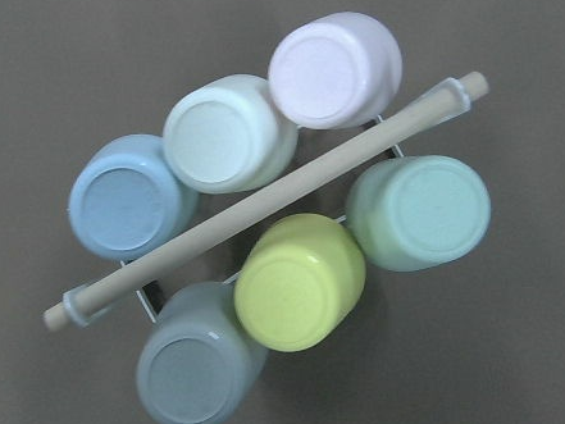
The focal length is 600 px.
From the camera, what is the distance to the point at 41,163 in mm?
482

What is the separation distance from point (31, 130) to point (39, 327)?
0.531ft

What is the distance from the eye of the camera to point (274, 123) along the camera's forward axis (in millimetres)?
305

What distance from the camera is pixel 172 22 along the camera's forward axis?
48.5cm

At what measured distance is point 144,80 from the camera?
483mm

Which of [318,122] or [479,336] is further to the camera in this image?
[479,336]

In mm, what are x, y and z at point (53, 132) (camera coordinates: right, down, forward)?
(-190, -66, 482)

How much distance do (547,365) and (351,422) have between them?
0.16m

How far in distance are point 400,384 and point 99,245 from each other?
0.28m

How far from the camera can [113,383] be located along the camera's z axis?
0.48 m

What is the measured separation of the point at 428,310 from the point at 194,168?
0.26 m

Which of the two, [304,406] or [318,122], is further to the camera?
[304,406]

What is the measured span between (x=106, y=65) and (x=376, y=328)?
0.31 meters

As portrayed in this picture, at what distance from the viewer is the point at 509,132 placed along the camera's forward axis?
1.586 feet

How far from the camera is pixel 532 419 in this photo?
0.48 metres

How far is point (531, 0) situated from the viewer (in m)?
0.48

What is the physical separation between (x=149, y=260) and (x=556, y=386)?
1.161 feet

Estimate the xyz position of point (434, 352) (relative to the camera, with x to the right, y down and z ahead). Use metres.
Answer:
(0.119, 0.110, 0.479)

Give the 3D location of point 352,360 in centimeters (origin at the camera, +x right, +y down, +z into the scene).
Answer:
(5.5, 11.7, 47.9)

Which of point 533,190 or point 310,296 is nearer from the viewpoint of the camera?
point 310,296

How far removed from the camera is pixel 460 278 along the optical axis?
1.577 feet
